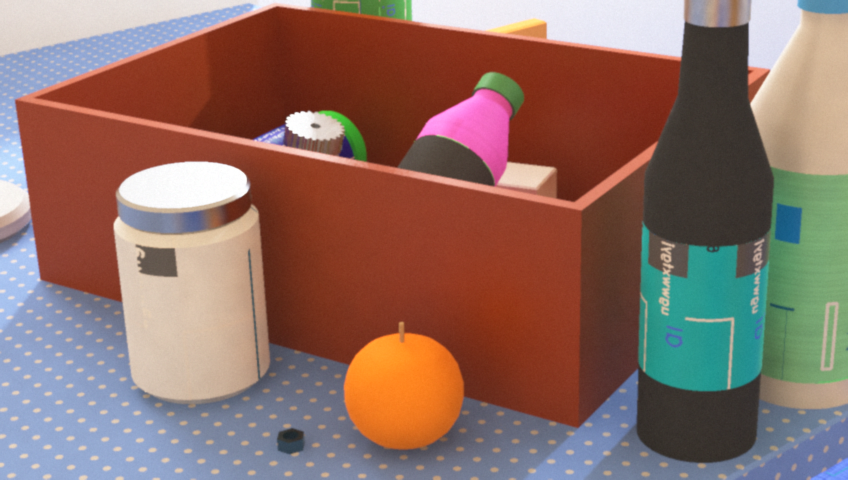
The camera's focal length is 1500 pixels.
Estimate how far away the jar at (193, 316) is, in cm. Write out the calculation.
Real size ≈ 12.9 cm
Opposite edges: (181, 163), (201, 403)
Size in pixels = √((201 − 181)² + (403 − 163)²) = 241 px
Distance from the camera = focal length × real size / size in pixels = 1500 × 12.9 / 241 = 80.3 cm
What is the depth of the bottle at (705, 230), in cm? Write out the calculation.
Real size ≈ 5.9 cm
Opposite edges: (642, 228), (770, 233)
Size in pixels = √((770 − 642)² + (233 − 228)²) = 128 px
Distance from the camera = focal length × real size / size in pixels = 1500 × 5.9 / 128 = 69.1 cm
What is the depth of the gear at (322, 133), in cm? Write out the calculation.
Real size ≈ 3.9 cm
Opposite edges: (285, 126), (343, 137)
Size in pixels = √((343 − 285)² + (137 − 126)²) = 59 px
Distance from the camera = focal length × real size / size in pixels = 1500 × 3.9 / 59 = 99.2 cm
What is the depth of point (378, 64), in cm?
106.5
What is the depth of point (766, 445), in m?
0.74
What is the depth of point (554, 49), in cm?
98.4
